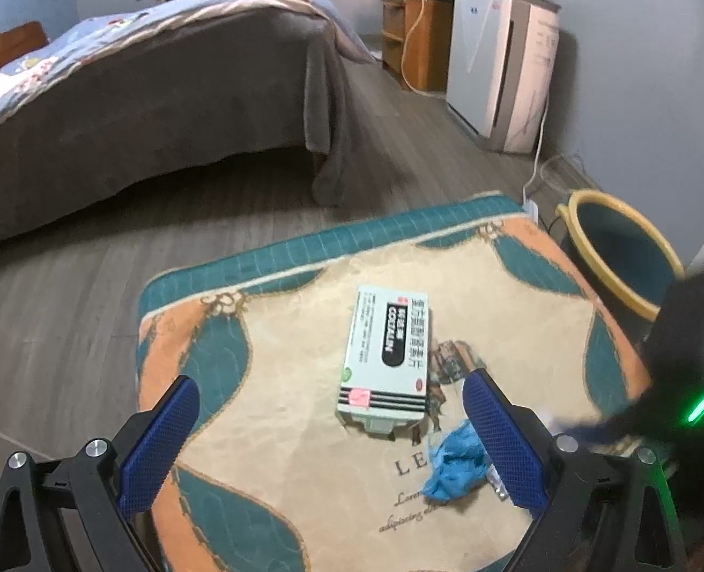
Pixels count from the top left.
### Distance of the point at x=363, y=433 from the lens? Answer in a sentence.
From where the picture was taken, the point at x=363, y=433 is about 25.4 cm away.

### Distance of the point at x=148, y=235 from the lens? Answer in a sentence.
From where the picture was taken, the point at x=148, y=235 is about 74.7 cm away.

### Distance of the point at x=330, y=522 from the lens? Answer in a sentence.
From where the picture was taken, the point at x=330, y=522 is about 20.6 cm away.

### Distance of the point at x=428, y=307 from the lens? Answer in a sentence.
From where the picture was taken, the point at x=428, y=307 is about 31.1 cm away.

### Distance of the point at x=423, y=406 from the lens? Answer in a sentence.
From where the picture was taken, the point at x=423, y=406 is about 25.1 cm away.

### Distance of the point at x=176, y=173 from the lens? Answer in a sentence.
From where the picture was taken, the point at x=176, y=173 is about 92.6 cm away.

